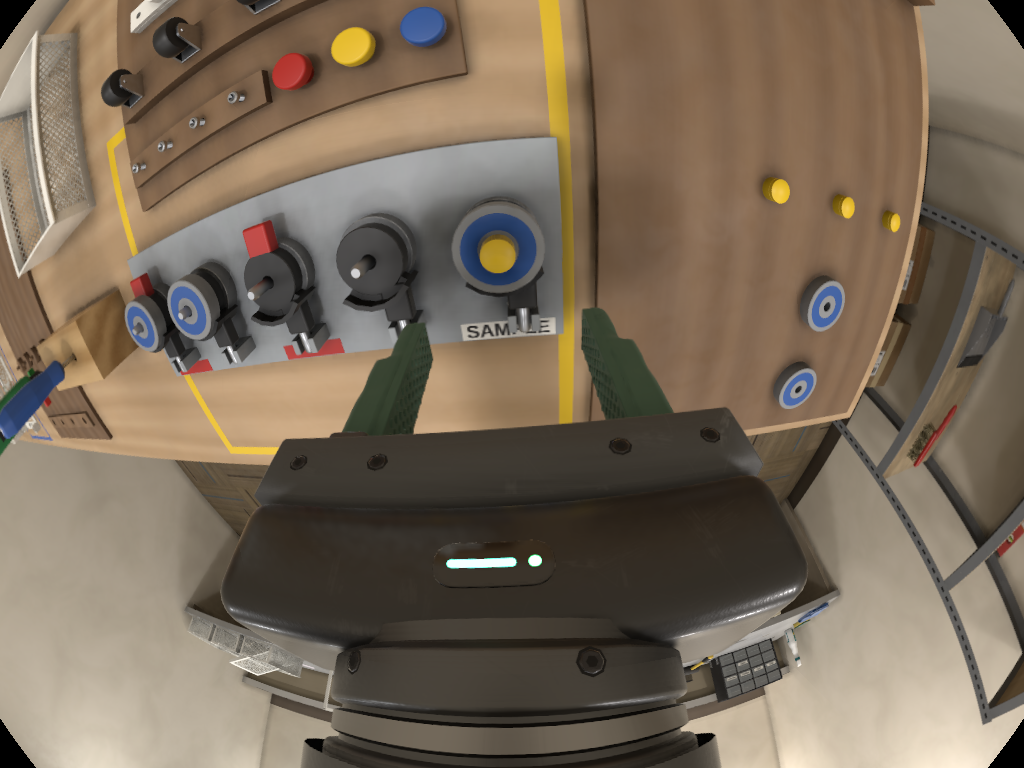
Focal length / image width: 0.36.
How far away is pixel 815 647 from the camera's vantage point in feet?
4.099

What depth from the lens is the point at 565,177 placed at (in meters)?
0.209

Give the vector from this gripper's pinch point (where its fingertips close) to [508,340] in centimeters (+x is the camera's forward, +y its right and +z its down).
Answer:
(11.8, 0.1, -1.1)

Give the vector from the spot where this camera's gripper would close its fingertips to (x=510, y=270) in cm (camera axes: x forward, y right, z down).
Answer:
(3.1, 0.2, -3.9)

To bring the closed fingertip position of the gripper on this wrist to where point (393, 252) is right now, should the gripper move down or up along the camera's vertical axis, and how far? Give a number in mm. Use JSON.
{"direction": "up", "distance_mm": 54}

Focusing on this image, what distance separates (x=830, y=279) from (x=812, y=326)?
0.150 ft

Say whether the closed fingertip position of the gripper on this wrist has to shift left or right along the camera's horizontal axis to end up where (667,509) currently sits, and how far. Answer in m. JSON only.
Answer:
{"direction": "right", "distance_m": 0.030}

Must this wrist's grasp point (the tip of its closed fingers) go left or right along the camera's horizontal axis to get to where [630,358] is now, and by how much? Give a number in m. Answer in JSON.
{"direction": "right", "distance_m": 0.043}

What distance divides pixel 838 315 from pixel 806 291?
4.8 centimetres

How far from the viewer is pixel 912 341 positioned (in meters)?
0.871

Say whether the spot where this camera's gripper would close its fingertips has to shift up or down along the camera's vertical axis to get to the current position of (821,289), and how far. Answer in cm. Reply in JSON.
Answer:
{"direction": "up", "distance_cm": 5.7}

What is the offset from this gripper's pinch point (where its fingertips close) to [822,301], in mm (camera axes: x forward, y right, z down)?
(68, 268, -48)

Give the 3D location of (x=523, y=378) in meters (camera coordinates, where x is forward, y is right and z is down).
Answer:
(0.302, 0.009, -0.004)

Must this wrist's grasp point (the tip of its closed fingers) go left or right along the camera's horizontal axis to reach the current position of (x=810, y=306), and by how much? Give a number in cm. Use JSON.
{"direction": "right", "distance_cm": 25.4}

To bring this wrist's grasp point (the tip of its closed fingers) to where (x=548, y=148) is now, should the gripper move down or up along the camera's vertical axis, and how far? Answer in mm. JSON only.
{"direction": "up", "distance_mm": 116}

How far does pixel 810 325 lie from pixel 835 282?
4.6 cm

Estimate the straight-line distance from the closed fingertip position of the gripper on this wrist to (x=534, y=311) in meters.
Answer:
0.071

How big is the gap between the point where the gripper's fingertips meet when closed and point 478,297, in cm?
9.0

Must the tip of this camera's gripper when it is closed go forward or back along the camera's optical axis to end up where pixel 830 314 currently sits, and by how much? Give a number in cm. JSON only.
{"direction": "forward", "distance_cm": 7.5}

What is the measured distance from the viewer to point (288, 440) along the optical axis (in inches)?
3.16
